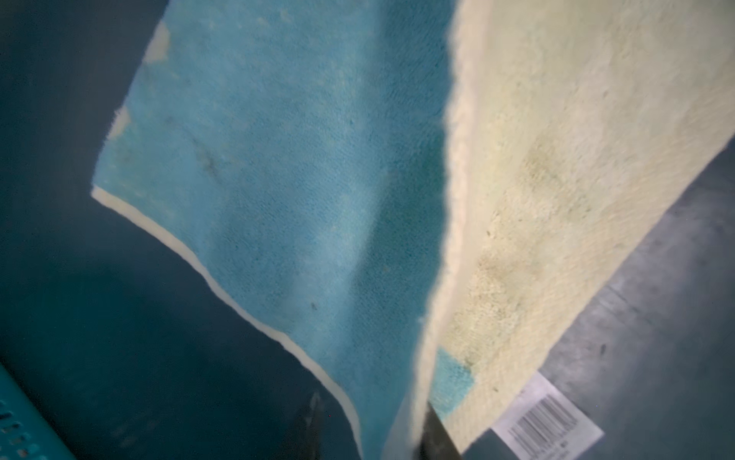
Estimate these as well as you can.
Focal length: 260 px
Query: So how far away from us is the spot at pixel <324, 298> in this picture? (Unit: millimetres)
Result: 119 mm.
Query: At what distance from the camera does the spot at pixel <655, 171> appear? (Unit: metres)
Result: 0.090 m.
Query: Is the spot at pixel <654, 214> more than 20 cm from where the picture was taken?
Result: No.
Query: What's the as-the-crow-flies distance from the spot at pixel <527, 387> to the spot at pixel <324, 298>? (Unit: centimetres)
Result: 9.2 cm.
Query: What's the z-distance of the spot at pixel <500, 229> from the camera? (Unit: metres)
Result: 0.102 m.
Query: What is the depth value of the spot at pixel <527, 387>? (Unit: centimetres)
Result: 10.5 cm.
